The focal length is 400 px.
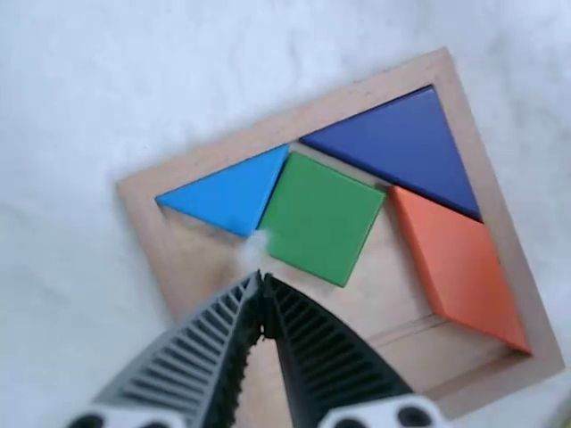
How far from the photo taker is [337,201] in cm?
13.1

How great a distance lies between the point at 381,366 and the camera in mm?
88

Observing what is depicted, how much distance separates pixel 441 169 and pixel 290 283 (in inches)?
2.48

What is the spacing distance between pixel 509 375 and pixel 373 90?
0.349 feet

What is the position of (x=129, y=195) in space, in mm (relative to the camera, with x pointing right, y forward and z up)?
(-50, 130, 7)

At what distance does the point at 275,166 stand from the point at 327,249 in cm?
3.2

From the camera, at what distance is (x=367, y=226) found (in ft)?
0.43

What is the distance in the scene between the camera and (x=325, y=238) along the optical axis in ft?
0.43

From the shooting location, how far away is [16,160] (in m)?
0.14

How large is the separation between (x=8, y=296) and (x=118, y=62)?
0.09m

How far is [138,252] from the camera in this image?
0.14 m

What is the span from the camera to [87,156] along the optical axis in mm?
137

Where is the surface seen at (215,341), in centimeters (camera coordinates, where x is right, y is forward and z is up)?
(-1.7, 9.7, -3.0)

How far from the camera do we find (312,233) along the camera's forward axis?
13.1 cm

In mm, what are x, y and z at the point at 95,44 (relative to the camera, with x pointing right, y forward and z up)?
(-64, 135, 57)

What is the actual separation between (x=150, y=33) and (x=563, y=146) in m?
0.15

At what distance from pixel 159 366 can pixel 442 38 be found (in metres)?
0.14

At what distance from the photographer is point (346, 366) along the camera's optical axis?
89mm
